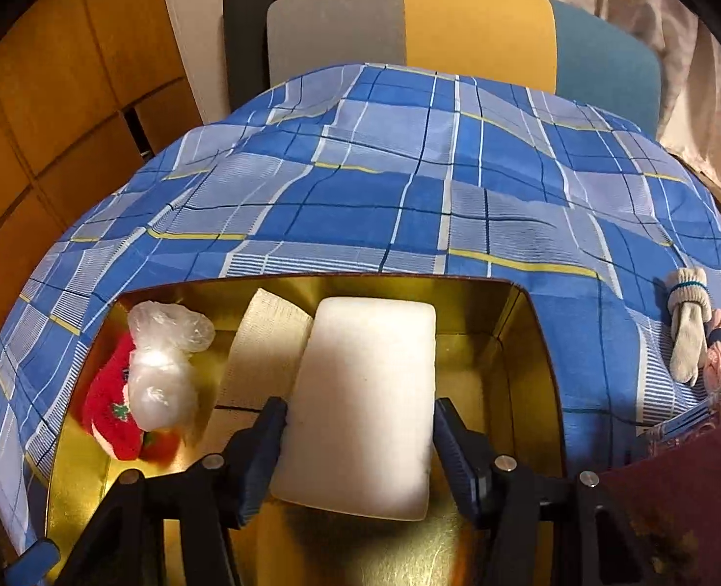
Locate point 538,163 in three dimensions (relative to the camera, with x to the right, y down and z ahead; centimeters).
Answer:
(25.4, -19.3, 35.4)

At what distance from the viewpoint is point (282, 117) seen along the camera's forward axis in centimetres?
48.6

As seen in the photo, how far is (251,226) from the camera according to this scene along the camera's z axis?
0.924ft

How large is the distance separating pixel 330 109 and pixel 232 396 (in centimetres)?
44.2

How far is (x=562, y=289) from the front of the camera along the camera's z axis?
192 millimetres

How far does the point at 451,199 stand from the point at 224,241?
22.2 centimetres

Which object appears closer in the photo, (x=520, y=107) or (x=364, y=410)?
(x=364, y=410)

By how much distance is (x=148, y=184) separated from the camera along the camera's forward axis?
46.1 cm

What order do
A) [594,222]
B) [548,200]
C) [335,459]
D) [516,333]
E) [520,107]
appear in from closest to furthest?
[335,459] → [516,333] → [594,222] → [548,200] → [520,107]

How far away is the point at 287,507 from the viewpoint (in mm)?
124

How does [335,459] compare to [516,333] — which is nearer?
[335,459]

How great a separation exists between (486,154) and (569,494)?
40.2 cm

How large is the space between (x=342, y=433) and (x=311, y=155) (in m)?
0.363

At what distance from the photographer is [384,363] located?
0.120 metres

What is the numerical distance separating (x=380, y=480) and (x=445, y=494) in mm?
62

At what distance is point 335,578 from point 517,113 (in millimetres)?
663

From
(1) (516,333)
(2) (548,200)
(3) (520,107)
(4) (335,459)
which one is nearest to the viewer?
(4) (335,459)

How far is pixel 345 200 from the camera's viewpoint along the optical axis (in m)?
0.285

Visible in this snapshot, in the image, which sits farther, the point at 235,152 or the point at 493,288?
the point at 235,152

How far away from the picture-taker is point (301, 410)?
10.8 cm

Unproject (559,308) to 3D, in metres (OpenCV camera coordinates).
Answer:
(0.145, 0.008, 0.185)

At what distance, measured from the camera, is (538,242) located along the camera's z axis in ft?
0.714

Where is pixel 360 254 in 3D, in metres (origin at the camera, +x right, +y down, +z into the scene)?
(0.000, -0.030, 0.236)
